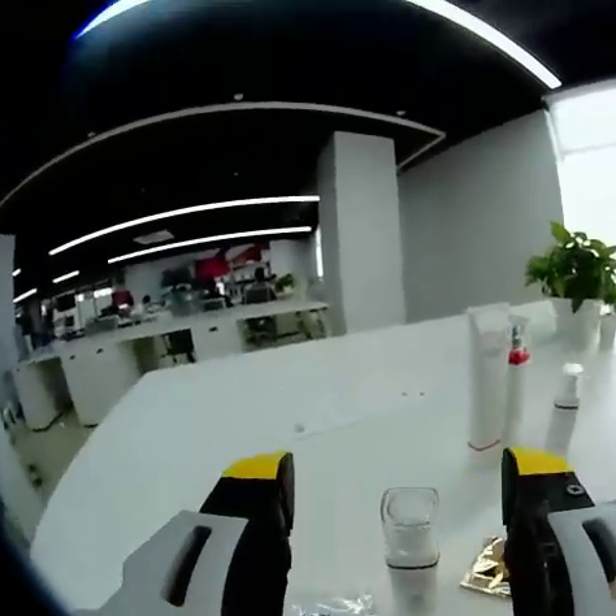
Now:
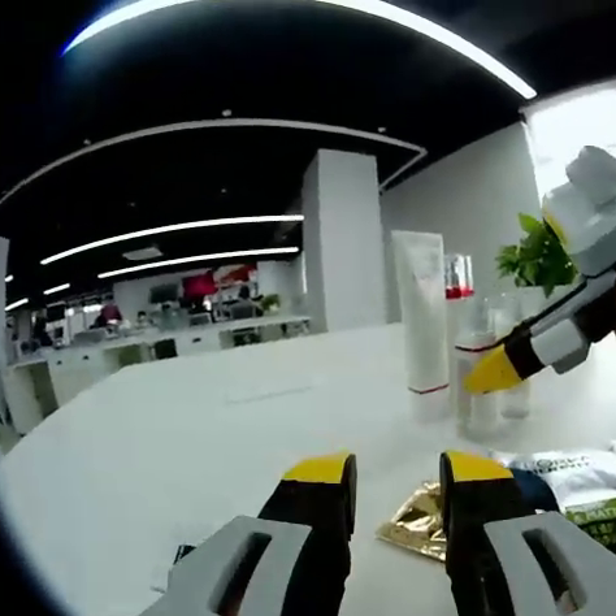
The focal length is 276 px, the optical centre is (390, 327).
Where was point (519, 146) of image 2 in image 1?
[541, 135]
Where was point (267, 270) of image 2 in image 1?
[279, 249]
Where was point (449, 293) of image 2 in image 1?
[509, 360]
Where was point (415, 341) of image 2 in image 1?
[479, 407]
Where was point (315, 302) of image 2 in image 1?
[331, 286]
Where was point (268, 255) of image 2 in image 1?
[281, 234]
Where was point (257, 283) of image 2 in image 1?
[270, 263]
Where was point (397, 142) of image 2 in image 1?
[415, 125]
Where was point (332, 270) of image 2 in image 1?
[349, 255]
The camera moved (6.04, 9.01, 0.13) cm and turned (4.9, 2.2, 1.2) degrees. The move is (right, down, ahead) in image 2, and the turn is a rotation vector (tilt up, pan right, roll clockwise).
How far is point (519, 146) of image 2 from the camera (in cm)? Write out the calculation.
In image 1: (541, 135)
Lens distortion: too large to triangulate
Depth by eye ≈ 197.6 cm
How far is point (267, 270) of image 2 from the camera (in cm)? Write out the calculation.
In image 1: (279, 249)
Lens distortion: too large to triangulate
Depth by eye ≈ 425.4 cm
